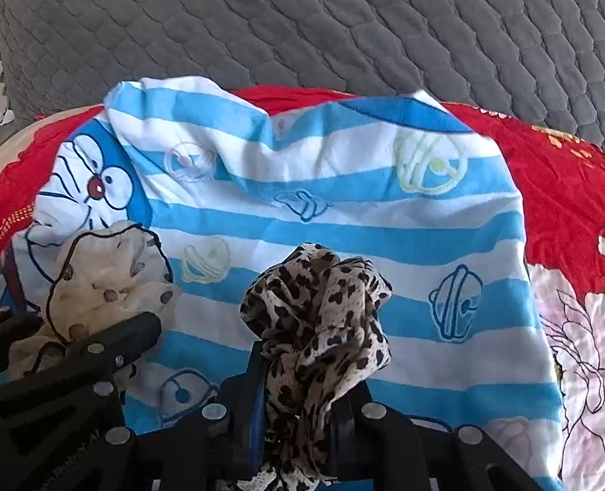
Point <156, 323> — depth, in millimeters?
~141 mm
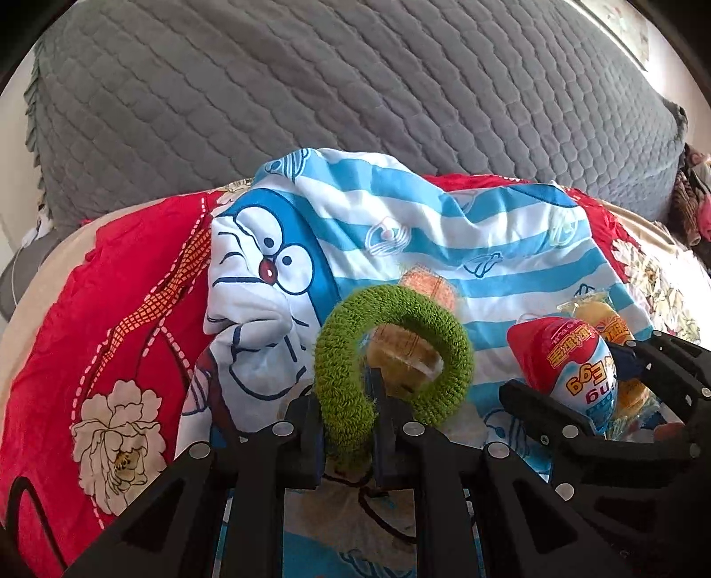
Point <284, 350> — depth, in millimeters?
~157 mm
